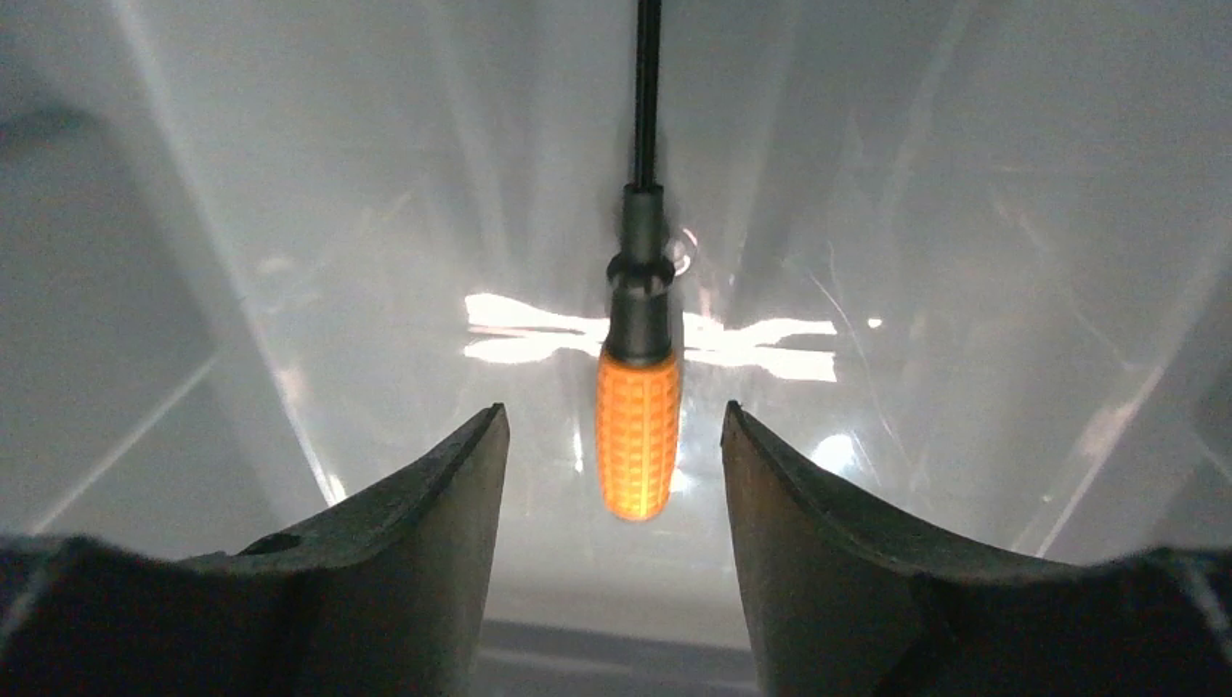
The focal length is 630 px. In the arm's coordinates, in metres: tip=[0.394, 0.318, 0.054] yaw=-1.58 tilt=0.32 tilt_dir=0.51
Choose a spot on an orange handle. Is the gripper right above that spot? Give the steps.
Orange handle: at (635, 430)
Where the gripper would land: (621, 391)
Error right in the picture ≈ 0.003 m
Error up in the picture ≈ -0.012 m
Picture right, in the arm's axes = (cos(yaw), sin(yaw)) = (cos(-1.58), sin(-1.58)) = (-0.009, -1.000)
Picture up, in the arm's axes = (-sin(yaw), cos(yaw)) = (1.000, -0.009)
Move = error right × picture right + error up × picture up = 0.003 × (-0.009, -1.000) + (-0.012) × (1.000, -0.009) = (-0.012, -0.003) m
New position = tip + move = (0.394, 0.318) + (-0.012, -0.003) = (0.382, 0.315) m
Length of the move = √((-0.012)² + (-0.003)²) = 0.012 m
Lined up (within 0.02 m)? 0.012 < 0.02, so yes
